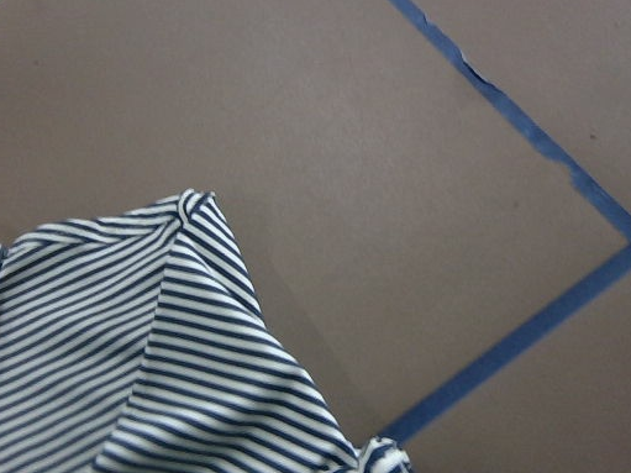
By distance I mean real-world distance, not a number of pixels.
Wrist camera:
As the crow flies, pixel <477, 448> to pixel <353, 399> is 2.3 inches.
The range from the camera to pixel <477, 448> is 9.8 inches.
Pixel <33, 171> sits 14.1 inches from the camera.
As the crow flies, pixel <536, 8> to pixel <33, 171> is 12.5 inches.
The camera sees pixel <536, 8> at a depth of 12.9 inches.
